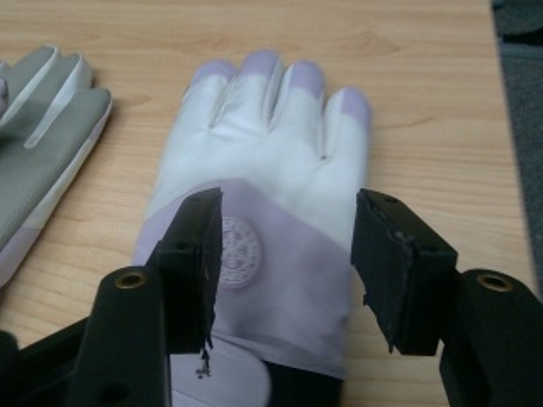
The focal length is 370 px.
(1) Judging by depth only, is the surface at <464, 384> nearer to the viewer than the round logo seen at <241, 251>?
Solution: Yes.
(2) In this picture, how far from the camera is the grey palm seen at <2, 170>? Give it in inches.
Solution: Estimated at 7.7 in.
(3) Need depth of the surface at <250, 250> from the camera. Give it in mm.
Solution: Roughly 147 mm from the viewpoint.
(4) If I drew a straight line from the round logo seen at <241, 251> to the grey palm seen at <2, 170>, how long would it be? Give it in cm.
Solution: I'd say 15.1 cm.
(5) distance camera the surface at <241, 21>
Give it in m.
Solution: It's 0.284 m away.
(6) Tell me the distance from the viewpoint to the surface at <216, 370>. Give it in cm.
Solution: Roughly 13.8 cm.
